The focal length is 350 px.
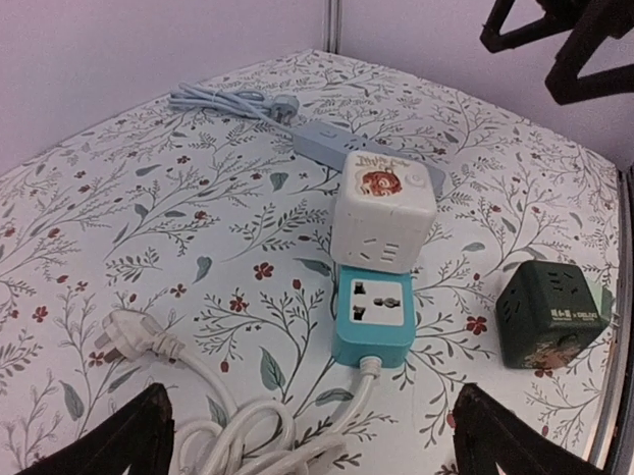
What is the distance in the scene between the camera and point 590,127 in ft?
1.618

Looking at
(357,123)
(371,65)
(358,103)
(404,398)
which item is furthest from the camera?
(371,65)

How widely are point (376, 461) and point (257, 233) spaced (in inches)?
8.01

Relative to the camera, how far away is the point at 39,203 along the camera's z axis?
324 mm

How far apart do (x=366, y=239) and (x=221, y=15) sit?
564 mm

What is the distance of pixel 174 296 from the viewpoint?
0.814ft

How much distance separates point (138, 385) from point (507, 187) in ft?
1.351

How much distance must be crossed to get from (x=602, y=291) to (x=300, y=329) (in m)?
0.251

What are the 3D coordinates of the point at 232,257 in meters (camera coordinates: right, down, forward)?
(-0.069, 0.016, 0.279)

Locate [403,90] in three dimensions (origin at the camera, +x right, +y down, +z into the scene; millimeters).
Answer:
(154, -260, 567)

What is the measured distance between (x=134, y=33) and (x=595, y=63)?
789 mm

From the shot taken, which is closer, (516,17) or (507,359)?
(507,359)

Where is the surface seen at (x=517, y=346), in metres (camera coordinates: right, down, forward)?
(0.131, 0.071, 0.194)

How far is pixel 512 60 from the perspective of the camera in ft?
1.765

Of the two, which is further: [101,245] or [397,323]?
[101,245]

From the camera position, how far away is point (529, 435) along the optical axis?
0.204ft

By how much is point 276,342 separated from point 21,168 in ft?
1.554

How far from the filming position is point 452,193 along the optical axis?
35.1cm

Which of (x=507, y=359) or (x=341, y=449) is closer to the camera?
(x=341, y=449)

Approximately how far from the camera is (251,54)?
0.639 m

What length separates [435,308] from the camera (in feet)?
0.811

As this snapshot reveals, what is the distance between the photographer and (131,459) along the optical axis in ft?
0.220

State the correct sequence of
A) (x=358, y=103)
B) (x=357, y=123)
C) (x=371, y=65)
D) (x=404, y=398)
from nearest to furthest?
(x=404, y=398)
(x=357, y=123)
(x=358, y=103)
(x=371, y=65)
